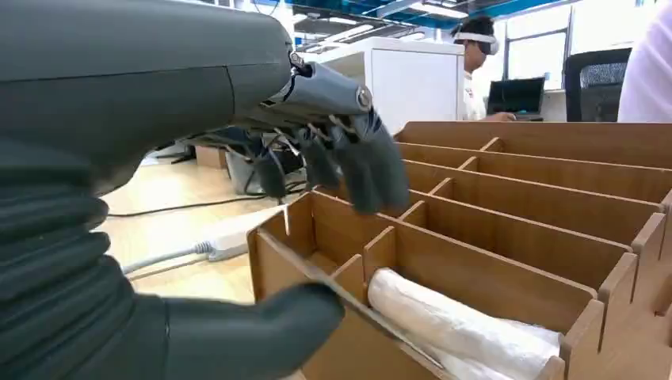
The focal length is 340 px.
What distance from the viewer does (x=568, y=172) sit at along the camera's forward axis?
17.0 cm

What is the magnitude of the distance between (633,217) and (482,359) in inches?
3.29

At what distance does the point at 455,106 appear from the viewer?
536 millimetres

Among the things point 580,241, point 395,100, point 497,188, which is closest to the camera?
point 580,241

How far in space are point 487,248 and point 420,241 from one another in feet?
0.103

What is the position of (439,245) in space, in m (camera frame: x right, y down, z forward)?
(0.045, 0.025, 0.157)

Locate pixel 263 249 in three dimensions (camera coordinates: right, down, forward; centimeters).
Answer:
(-5.1, 3.8, 22.2)

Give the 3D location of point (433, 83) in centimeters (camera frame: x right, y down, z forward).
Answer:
(13.6, -16.0, 50.0)

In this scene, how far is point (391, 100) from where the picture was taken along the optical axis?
1.515ft

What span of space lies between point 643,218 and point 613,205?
0.034 ft

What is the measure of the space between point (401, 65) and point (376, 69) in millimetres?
46

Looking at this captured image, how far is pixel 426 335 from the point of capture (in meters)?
0.139

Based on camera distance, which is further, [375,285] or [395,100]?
[395,100]

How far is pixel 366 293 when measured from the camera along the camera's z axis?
6.97 inches

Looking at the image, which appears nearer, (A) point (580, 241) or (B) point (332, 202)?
(A) point (580, 241)

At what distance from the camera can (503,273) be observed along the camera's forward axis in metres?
0.131

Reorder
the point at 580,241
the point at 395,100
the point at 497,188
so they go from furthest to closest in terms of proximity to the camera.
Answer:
the point at 395,100, the point at 497,188, the point at 580,241

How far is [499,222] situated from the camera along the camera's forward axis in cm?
15.3

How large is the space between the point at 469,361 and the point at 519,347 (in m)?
0.020

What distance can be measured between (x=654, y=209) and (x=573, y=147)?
2.86 inches

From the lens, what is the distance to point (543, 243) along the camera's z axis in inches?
5.47

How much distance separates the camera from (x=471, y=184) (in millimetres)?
189
